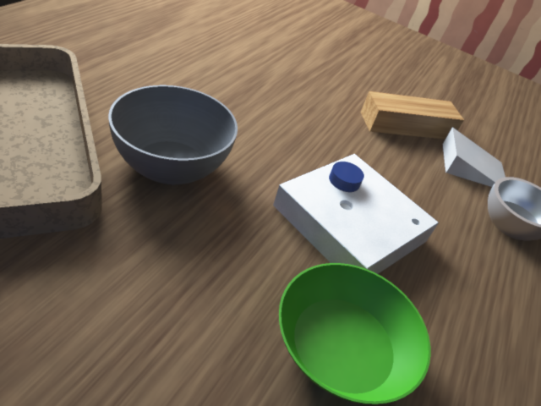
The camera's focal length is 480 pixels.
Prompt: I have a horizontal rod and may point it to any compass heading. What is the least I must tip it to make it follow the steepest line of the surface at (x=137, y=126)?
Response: 57°

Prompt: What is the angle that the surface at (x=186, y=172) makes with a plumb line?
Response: 14°

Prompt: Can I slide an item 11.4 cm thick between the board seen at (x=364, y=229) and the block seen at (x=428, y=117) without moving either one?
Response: no

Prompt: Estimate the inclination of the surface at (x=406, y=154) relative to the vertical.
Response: 90°

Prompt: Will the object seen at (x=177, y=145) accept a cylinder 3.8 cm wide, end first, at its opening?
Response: yes

